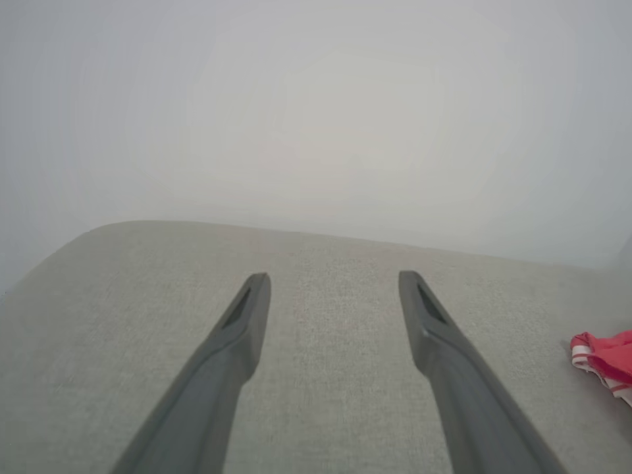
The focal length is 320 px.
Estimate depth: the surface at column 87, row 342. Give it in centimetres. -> 26.6cm
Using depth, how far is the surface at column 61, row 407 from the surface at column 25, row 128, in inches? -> 20.4in
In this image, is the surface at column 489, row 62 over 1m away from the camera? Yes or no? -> no
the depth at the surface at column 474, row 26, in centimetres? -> 42.6cm
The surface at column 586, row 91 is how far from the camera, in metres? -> 0.490m
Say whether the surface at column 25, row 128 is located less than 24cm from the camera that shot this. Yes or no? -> no
